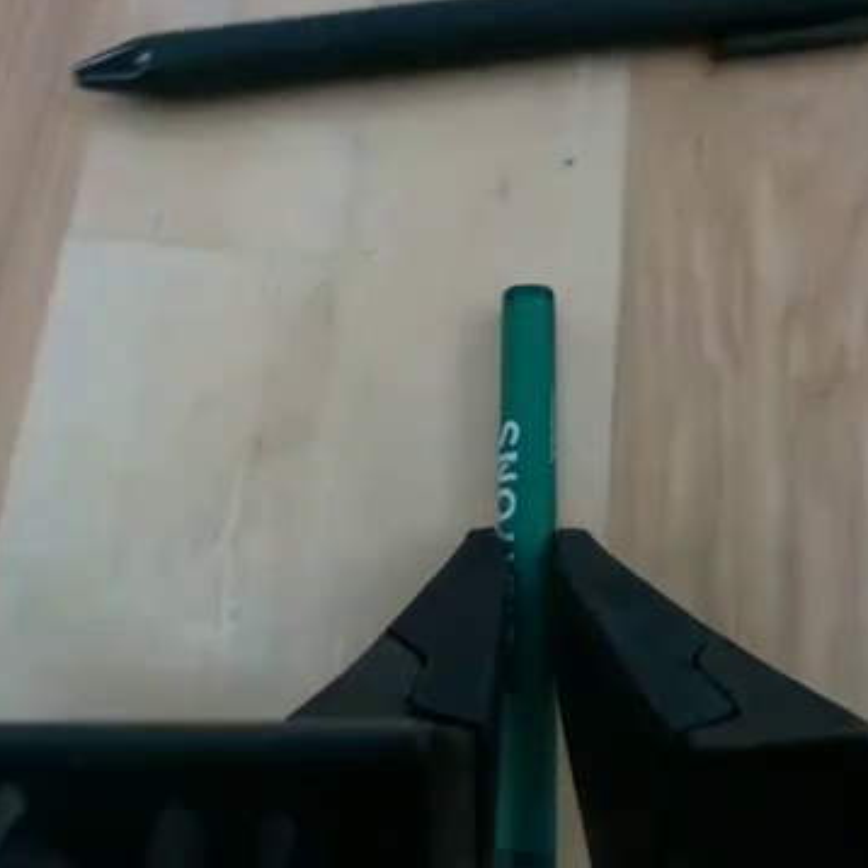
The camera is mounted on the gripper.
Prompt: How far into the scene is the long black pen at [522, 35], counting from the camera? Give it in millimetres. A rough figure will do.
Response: 101 mm.

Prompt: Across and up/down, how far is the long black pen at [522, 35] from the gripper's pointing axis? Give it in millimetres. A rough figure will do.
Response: 2 mm left, 70 mm up.

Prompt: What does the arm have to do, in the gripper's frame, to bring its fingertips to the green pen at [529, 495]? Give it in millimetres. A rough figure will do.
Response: 2 mm left, 19 mm up, 14 mm back.

